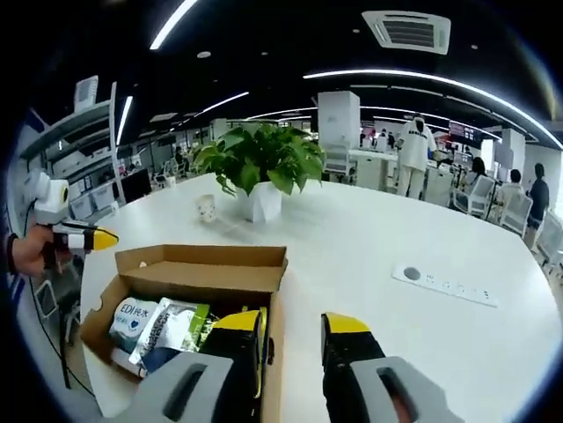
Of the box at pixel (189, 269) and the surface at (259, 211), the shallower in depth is the box at pixel (189, 269).
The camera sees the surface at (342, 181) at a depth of 3.2m.
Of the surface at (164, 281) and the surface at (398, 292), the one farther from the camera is the surface at (398, 292).
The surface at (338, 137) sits 4.8m from the camera.
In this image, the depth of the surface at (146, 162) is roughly 4.2m.
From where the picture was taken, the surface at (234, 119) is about 5.3m away.
